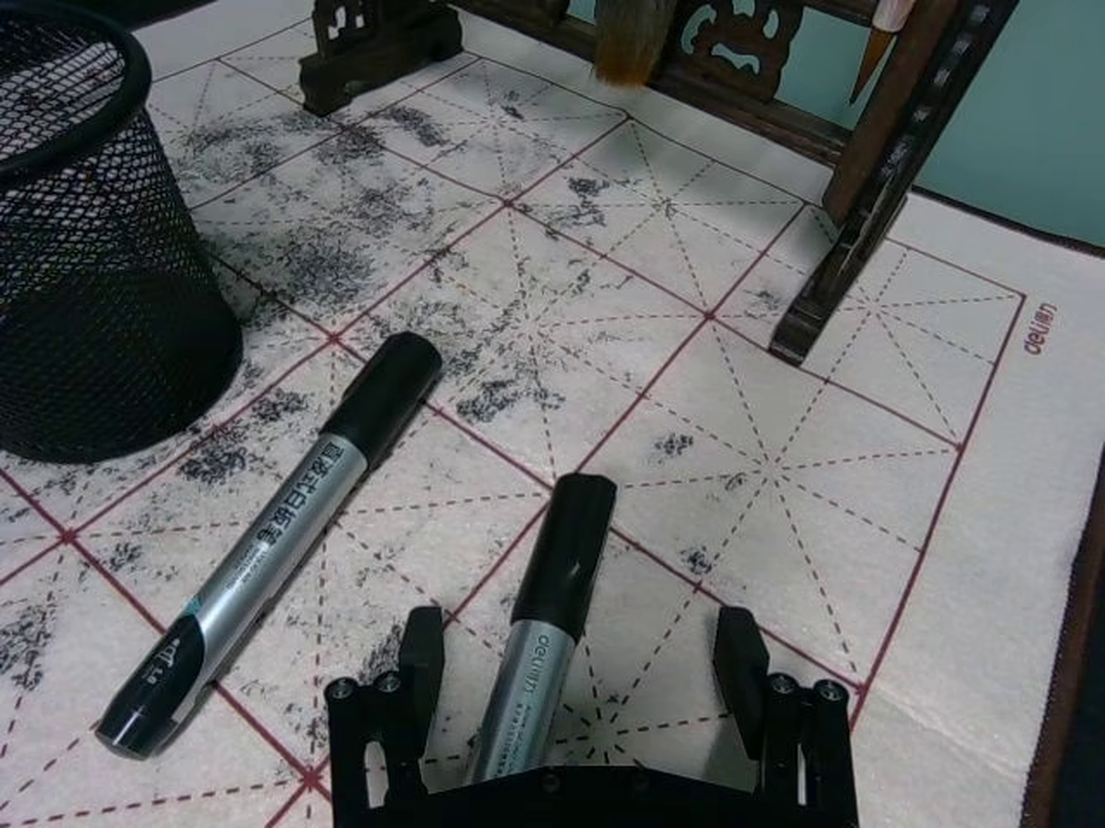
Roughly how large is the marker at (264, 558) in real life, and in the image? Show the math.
Actual span ~ 13.5 cm
Endpoints: (118, 752), (428, 341)
Span in pixels = sqrt((428 - 118)**2 + (752 - 341)**2) = 515 px
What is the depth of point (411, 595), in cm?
18.6
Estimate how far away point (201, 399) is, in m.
0.215
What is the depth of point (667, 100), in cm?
35.1
